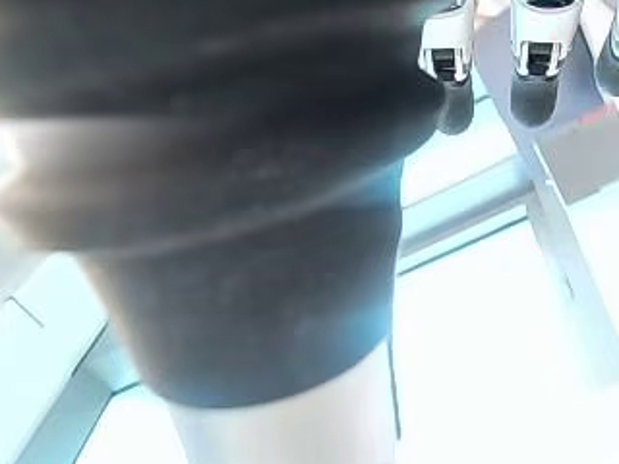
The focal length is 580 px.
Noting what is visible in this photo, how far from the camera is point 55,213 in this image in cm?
6.0

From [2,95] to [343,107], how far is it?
2.9cm

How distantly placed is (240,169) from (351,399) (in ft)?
0.103

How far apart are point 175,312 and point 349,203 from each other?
21 millimetres

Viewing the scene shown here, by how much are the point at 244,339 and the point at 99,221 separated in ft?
0.060

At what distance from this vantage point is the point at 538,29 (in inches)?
6.19

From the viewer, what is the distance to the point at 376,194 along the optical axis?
61 millimetres

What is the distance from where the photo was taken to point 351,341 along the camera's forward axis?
0.067m

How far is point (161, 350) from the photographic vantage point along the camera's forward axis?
67 millimetres

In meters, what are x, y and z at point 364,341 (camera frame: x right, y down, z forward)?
(0.007, 0.013, 0.068)

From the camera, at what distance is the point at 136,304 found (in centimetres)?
6.5

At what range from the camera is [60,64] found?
0.052 m

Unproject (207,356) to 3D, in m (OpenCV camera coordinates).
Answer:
(-0.010, 0.013, 0.066)

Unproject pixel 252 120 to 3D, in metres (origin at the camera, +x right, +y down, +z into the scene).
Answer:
(-0.005, -0.010, 0.053)

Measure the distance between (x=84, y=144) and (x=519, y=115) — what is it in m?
0.166

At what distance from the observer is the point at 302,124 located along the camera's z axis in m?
0.053

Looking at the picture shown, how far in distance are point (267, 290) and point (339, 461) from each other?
0.025 m

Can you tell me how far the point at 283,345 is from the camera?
0.064 meters
